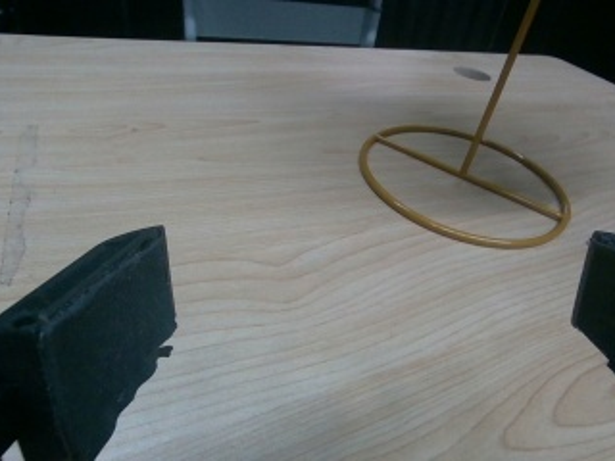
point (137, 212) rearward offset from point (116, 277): 17.3 centimetres
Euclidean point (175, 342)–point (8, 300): 7.7 centimetres
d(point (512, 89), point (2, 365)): 57.1 centimetres
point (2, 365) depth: 5.7 centimetres
